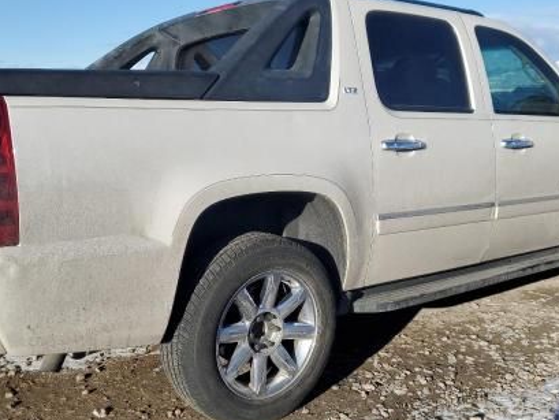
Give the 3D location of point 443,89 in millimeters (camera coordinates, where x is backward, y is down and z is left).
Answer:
(-3864, -658, -896)

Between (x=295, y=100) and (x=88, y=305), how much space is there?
4.16 feet

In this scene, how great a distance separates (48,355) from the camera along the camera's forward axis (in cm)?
271

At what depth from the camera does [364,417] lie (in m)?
3.20

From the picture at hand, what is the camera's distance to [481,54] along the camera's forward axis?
13.5ft

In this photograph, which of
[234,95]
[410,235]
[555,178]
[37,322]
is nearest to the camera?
[37,322]

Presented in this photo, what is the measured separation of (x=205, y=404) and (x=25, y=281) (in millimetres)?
947

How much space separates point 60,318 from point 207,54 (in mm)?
2151

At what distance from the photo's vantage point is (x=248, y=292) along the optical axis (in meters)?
3.06

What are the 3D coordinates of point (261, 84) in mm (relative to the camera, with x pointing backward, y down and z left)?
(-3051, -547, 78)

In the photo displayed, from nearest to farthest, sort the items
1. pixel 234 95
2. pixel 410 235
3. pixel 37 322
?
pixel 37 322, pixel 234 95, pixel 410 235

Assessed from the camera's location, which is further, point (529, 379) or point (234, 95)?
point (529, 379)

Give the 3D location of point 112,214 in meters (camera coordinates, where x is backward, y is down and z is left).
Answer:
(-2.55, 0.01, 0.61)

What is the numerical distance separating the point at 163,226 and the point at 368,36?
5.02ft

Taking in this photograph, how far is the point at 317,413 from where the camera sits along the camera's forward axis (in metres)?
3.25

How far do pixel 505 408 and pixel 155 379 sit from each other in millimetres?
1730

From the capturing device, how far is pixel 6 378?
12.0 ft

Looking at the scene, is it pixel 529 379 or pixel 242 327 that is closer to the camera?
pixel 242 327

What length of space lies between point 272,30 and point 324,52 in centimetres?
28

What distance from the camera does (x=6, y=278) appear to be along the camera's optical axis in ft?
7.82

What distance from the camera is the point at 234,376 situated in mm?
2992

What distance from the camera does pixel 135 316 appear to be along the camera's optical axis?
2683 millimetres
